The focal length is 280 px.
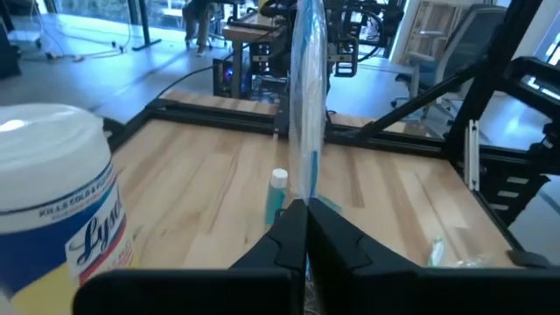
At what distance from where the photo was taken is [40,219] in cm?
19.3

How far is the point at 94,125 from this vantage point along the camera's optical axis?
22.5cm

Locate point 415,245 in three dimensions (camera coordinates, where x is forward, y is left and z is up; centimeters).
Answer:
(43.2, -20.5, -13.1)

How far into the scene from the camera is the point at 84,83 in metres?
2.831

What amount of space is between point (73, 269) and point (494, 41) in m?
0.713

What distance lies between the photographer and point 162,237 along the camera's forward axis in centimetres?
39.5

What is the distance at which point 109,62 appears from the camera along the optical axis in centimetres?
342.0

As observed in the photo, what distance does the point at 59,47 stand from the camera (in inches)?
138.10

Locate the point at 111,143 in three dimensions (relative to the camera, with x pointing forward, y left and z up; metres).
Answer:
(0.552, 0.334, 0.034)

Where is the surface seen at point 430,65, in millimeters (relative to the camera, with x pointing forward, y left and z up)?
(2255, -1195, 762)

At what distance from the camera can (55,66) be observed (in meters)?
3.115

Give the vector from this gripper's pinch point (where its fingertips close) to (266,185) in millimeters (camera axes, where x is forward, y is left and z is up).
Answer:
(406, 38, -28)

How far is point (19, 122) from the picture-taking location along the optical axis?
204 millimetres

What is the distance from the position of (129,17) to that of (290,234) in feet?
16.879

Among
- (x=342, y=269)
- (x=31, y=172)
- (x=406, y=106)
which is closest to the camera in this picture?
(x=342, y=269)

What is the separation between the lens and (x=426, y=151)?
661 mm

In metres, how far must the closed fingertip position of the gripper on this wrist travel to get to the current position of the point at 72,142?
0.184

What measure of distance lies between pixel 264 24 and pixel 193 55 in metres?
2.463

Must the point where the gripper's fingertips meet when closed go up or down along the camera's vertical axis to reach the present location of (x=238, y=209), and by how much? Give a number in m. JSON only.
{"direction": "down", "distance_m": 0.061}

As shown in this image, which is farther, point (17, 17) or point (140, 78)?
point (17, 17)

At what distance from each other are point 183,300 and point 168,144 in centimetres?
60.6

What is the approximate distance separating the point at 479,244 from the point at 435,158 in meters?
0.262

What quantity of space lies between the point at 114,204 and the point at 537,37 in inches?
180.83

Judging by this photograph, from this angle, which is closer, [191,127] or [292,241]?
[292,241]

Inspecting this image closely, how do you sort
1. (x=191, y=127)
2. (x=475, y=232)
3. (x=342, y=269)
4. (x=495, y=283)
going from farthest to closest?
(x=191, y=127), (x=475, y=232), (x=342, y=269), (x=495, y=283)

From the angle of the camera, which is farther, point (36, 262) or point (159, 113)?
point (159, 113)

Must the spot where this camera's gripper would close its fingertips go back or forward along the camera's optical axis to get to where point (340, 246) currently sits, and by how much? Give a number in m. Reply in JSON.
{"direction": "back", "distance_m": 0.041}
